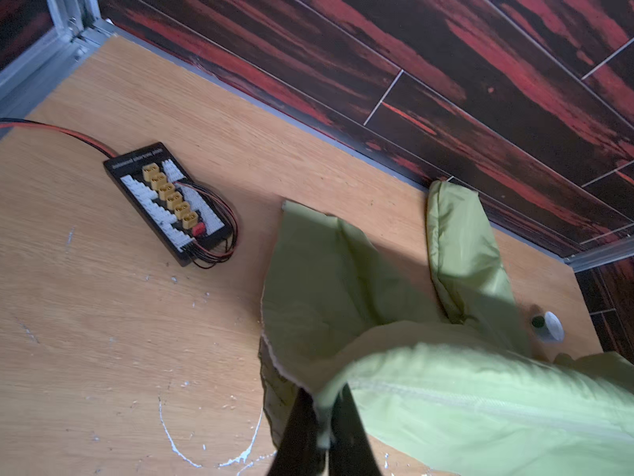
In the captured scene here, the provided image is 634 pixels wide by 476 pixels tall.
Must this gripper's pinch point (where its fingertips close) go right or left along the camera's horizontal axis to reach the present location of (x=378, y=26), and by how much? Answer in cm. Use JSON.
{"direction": "right", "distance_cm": 8.4}

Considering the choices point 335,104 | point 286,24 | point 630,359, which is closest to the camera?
point 286,24

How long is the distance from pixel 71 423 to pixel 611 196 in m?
0.907

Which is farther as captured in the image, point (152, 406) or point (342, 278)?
point (342, 278)

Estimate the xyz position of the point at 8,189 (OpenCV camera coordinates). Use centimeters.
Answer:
(-30.4, -4.5, 27.0)

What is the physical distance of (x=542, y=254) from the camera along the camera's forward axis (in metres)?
0.671

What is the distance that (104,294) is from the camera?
265 mm

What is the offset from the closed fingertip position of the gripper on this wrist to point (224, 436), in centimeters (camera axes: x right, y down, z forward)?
(-9.0, 12.8, 16.4)

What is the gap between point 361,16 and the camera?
366mm

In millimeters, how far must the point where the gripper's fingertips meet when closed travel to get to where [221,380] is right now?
224

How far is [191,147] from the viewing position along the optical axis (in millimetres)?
376

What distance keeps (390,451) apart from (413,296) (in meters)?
0.188

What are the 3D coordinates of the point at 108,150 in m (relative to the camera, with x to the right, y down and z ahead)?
(-0.247, -0.096, 0.323)

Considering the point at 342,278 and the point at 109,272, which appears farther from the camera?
the point at 342,278

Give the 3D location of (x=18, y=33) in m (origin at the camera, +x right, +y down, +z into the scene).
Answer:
(-0.389, -0.248, 0.361)

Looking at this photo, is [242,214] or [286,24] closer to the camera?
[242,214]

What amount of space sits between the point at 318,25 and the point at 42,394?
49.0cm

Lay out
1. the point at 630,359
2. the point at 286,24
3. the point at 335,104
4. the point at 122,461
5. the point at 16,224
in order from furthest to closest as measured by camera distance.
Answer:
the point at 630,359
the point at 335,104
the point at 286,24
the point at 16,224
the point at 122,461

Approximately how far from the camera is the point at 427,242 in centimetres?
50.0

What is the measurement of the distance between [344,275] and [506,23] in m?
0.374

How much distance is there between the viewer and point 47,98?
1.055 feet

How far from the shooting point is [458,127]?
1.549 ft

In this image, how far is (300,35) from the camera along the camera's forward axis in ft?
1.309

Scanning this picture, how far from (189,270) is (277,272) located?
102 mm

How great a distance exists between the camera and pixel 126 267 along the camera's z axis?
282mm

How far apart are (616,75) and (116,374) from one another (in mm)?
701

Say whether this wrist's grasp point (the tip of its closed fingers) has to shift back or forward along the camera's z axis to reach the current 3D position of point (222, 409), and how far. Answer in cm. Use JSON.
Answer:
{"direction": "forward", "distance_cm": 17.2}
